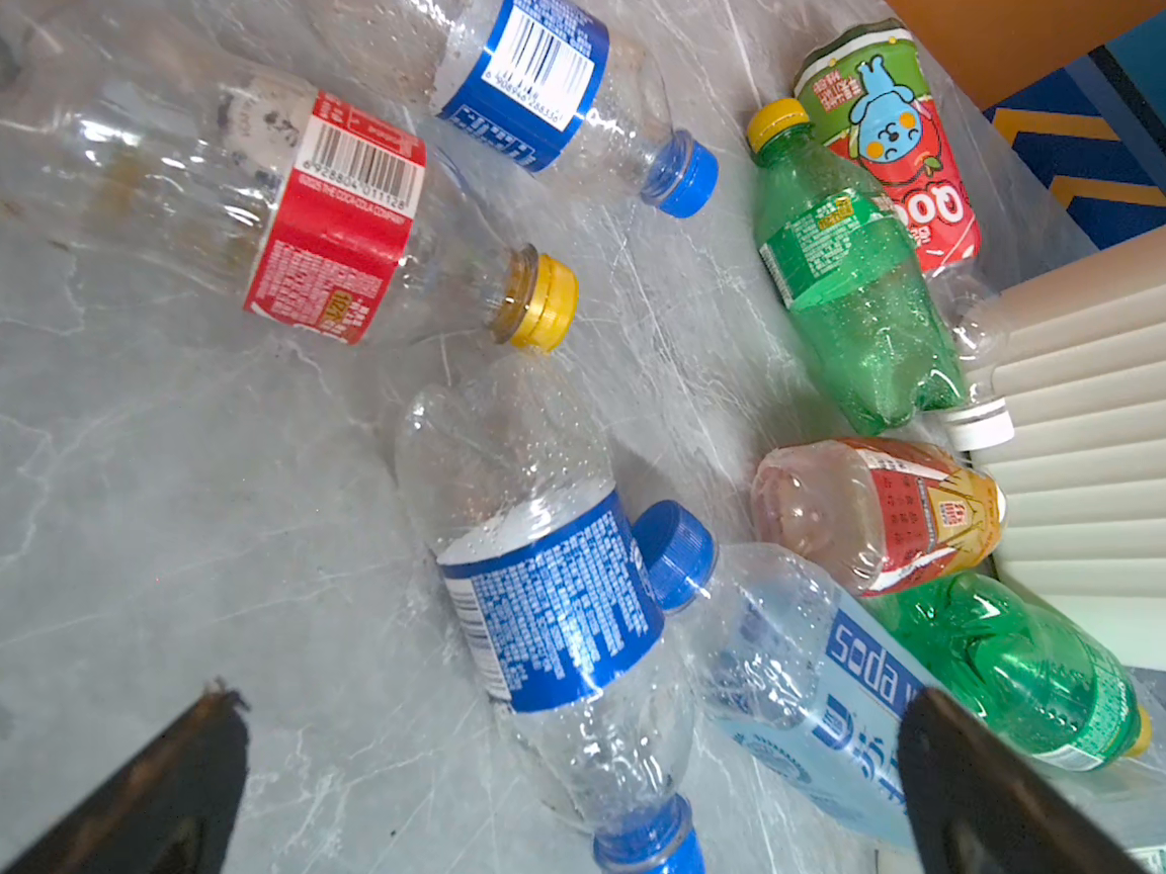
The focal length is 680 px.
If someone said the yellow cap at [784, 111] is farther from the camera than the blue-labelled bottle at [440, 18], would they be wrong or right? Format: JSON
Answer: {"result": "right"}
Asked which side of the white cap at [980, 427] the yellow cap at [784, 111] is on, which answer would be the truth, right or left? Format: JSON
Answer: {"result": "left"}
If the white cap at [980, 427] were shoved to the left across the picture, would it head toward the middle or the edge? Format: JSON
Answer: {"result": "the middle"}
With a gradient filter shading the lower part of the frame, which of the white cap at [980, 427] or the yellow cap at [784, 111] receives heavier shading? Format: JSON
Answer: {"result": "the white cap"}
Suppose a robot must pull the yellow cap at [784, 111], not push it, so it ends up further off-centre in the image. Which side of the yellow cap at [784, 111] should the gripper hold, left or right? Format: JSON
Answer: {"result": "right"}
